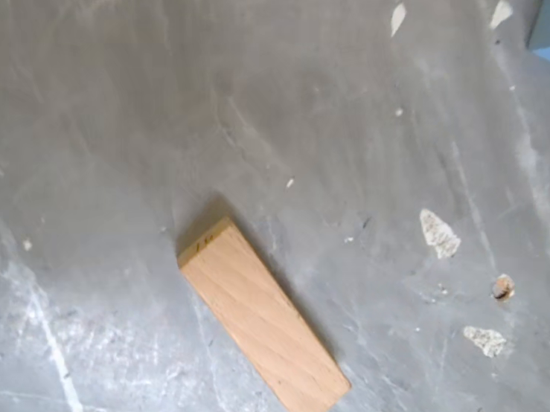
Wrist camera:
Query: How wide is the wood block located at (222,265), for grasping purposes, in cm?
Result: 2.4 centimetres
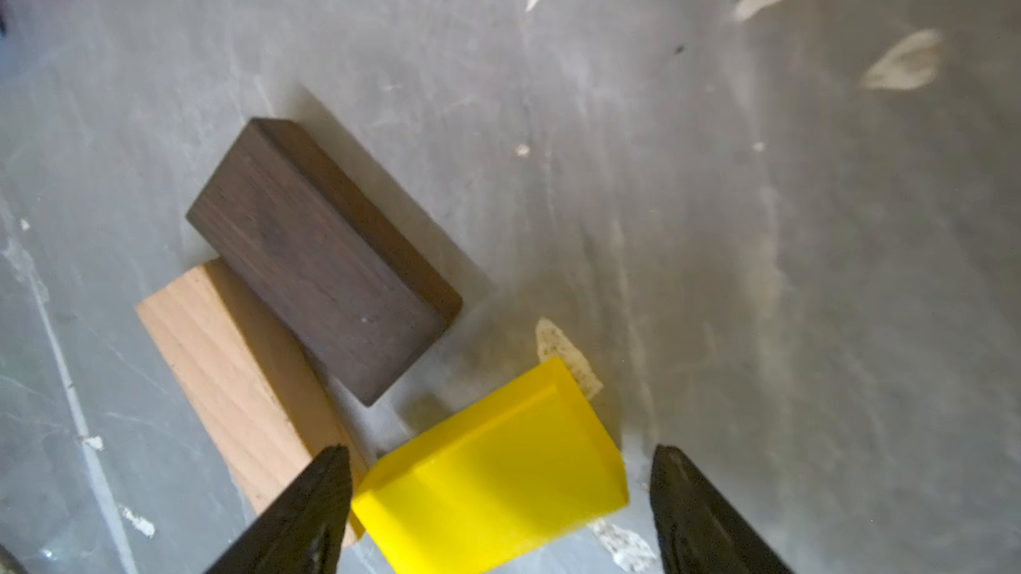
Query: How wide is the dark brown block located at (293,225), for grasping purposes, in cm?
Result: 3.1 centimetres
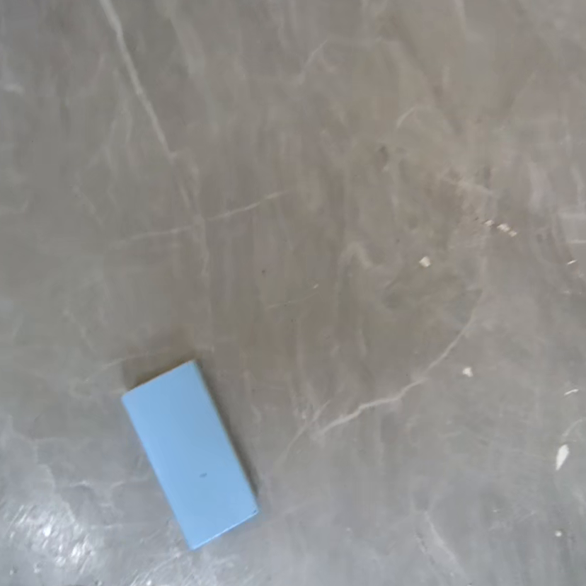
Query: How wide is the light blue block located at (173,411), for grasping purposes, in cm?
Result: 2.9 centimetres
